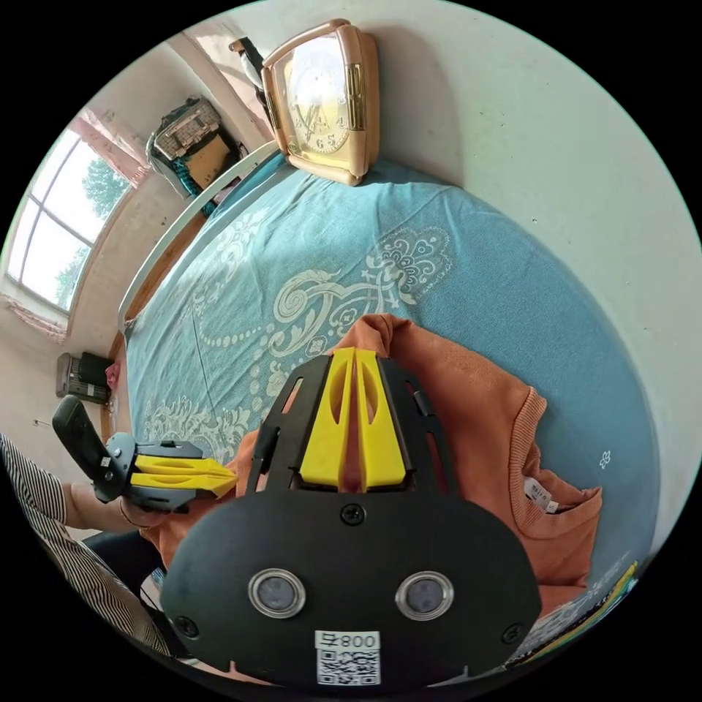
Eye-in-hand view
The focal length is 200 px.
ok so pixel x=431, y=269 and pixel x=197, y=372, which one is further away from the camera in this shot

pixel x=197, y=372

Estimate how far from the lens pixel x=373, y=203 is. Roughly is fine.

34 centimeters

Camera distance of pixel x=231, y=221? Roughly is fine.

50 centimeters

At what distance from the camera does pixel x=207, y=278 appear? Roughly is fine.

45 centimeters

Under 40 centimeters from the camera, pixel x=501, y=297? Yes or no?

yes

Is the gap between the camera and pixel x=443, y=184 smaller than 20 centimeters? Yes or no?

no

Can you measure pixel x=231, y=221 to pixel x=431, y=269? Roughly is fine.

62 centimeters

